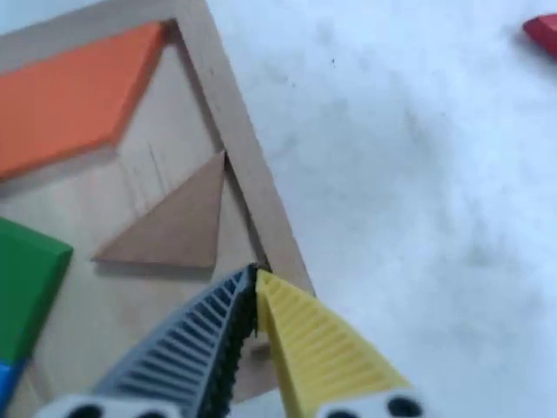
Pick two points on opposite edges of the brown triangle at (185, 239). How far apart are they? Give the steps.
Physical size ≈ 2.6 cm
Edge pixels: (157, 204), (210, 270)
Size in pixels = sqrt((210 - 157)^2 + (270 - 204)^2) = 85 px
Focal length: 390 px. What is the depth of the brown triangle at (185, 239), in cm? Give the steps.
Distance = focal length * physical size / size in pixels = 390 * 2.6 / 85 = 11.9 cm
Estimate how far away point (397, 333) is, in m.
0.130
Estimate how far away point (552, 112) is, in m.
0.130
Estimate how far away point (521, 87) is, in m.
0.129
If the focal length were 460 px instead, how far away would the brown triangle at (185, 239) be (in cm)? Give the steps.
Distance = focal length * physical size / size in pixels = 460 * 2.6 / 85 = 14.1 cm
